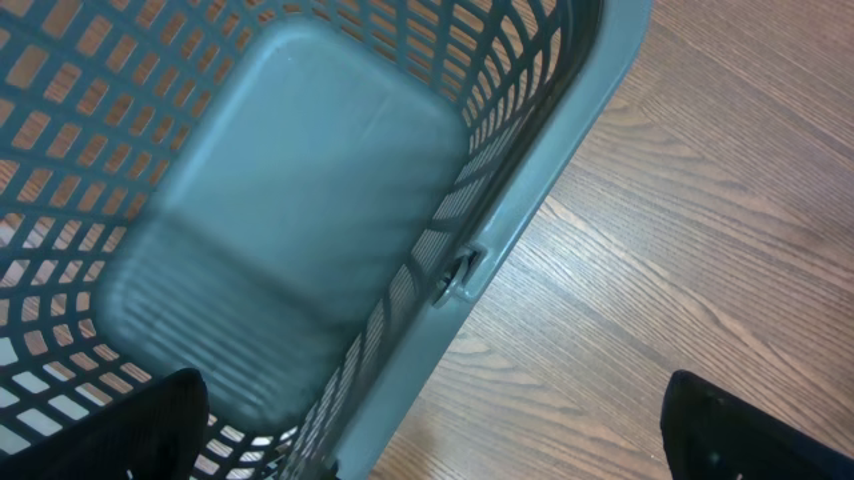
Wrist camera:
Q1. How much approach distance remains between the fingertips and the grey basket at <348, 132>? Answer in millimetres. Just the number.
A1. 350

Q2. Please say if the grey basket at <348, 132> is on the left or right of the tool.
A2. left

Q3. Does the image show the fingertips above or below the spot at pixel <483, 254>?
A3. below

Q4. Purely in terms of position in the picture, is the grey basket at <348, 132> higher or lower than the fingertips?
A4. higher

